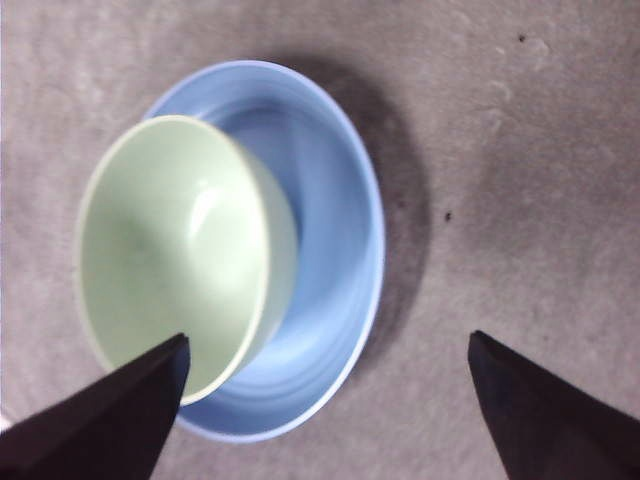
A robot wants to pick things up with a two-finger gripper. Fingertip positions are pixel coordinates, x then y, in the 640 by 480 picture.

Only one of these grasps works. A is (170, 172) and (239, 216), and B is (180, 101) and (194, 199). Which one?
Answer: B

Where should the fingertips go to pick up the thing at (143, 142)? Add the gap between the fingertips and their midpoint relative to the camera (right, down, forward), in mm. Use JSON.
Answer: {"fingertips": [[245, 240], [353, 239]], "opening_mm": 62, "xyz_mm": [-15, 1, 211]}

